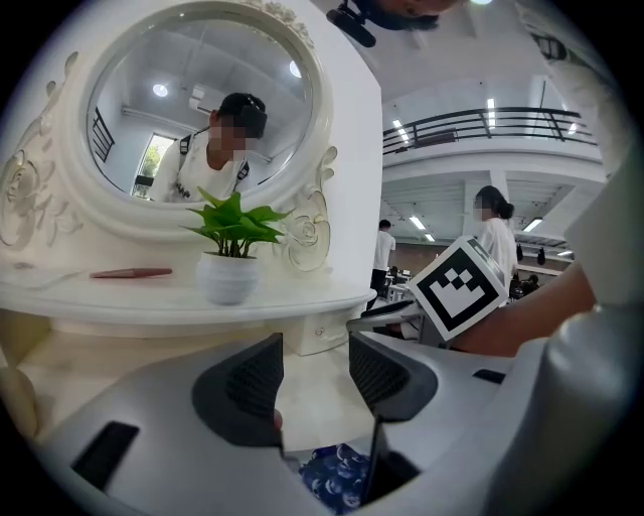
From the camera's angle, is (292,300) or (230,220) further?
(292,300)

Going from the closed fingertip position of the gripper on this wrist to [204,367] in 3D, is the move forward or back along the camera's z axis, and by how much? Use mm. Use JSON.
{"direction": "back", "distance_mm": 69}

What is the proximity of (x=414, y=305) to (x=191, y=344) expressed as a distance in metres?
0.290

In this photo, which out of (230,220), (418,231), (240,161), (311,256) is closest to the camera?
(230,220)

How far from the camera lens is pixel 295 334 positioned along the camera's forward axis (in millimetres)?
202

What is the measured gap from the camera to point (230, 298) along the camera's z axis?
0.122 meters

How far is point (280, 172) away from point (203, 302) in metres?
0.236

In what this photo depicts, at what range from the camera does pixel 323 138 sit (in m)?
0.296

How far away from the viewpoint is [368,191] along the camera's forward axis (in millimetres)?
531

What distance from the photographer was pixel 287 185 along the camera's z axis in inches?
10.05

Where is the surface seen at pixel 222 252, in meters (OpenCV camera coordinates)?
(-0.088, -0.005, 0.125)

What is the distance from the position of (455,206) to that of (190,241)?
179.40 inches

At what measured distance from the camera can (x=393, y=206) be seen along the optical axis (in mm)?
3937

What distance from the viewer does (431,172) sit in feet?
6.149

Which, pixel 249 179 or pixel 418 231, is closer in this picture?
pixel 249 179

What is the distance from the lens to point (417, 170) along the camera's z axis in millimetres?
2034

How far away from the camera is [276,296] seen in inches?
7.02

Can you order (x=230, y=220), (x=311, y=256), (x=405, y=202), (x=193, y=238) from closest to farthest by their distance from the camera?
(x=230, y=220), (x=193, y=238), (x=311, y=256), (x=405, y=202)

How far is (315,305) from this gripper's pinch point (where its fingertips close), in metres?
0.069

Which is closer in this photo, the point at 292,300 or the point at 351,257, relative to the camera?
the point at 292,300

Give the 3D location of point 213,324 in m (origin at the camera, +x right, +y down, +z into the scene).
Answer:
(-0.091, 0.057, 0.109)

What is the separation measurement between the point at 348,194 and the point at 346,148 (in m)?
0.144

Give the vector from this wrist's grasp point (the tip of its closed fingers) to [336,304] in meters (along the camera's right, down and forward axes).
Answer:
(0.014, 0.011, 0.089)

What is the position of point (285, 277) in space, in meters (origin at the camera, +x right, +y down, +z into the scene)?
(-0.068, 0.039, 0.292)

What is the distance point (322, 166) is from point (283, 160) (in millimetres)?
96

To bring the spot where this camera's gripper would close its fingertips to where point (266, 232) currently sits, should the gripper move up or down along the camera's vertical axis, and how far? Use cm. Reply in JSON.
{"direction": "up", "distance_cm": 7.5}

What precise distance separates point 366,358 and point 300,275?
9.87 inches
